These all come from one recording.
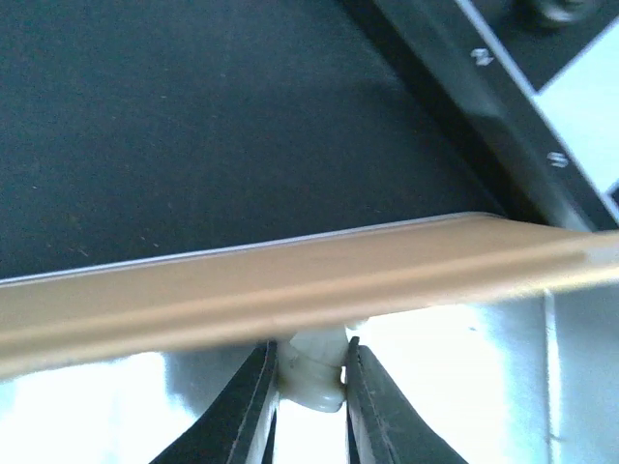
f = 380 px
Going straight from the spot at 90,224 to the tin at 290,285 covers 6.6 cm.
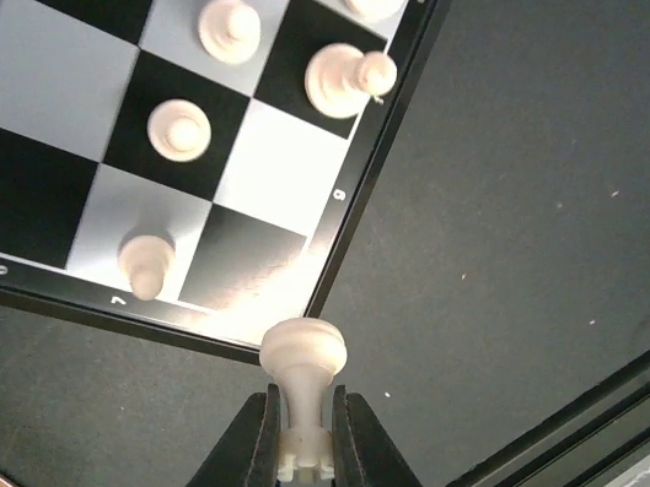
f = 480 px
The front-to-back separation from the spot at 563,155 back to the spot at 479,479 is 3.3 cm.
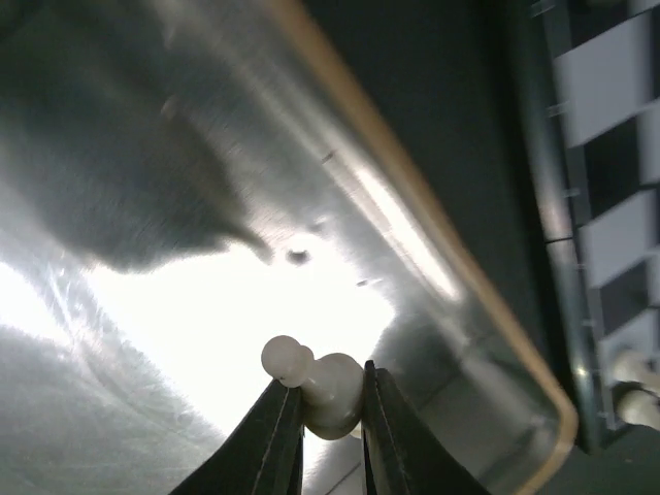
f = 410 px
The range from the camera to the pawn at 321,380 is 8.3 cm.
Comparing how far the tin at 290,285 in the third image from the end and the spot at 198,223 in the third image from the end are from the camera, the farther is the spot at 198,223 in the third image from the end.
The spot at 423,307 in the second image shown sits 19.2 cm from the camera.
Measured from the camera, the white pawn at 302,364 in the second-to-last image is 9.7 cm away.
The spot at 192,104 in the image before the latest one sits 12.5 cm from the camera.
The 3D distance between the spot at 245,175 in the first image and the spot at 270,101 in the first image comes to 2.0 cm.
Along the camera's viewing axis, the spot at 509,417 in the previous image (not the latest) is 22.6 cm out.
